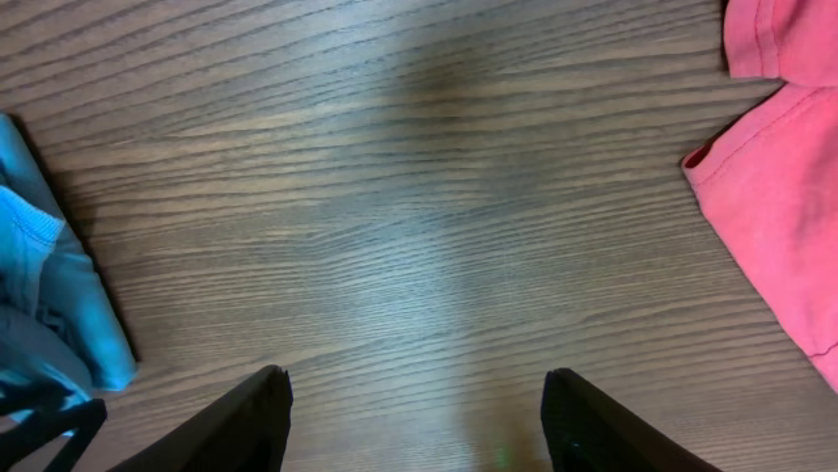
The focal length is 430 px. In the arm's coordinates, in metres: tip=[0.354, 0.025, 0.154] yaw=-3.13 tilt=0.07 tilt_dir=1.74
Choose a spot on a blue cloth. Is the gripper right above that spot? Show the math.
Blue cloth: at (73, 303)
Spot straight below the gripper: (413, 158)
Error right in the picture ≈ -0.212 m
Error up in the picture ≈ -0.089 m
Picture right, in the arm's axes = (cos(yaw), sin(yaw)) = (cos(-3.13), sin(-3.13)) = (-1.000, -0.012)
Picture up, in the arm's axes = (-sin(yaw), cos(yaw)) = (0.012, -1.000)
Move = error right · picture right + error up · picture up = -0.212 · (-1.000, -0.012) + (-0.089) · (0.012, -1.000) = (0.211, 0.092) m
New position = tip + move = (0.354, 0.025) + (0.211, 0.092) = (0.565, 0.117) m
Length of the move = √(0.211² + 0.092²) = 0.230 m
Lined up (within 0.02 m)? 0.230 ≥ 0.02, so no
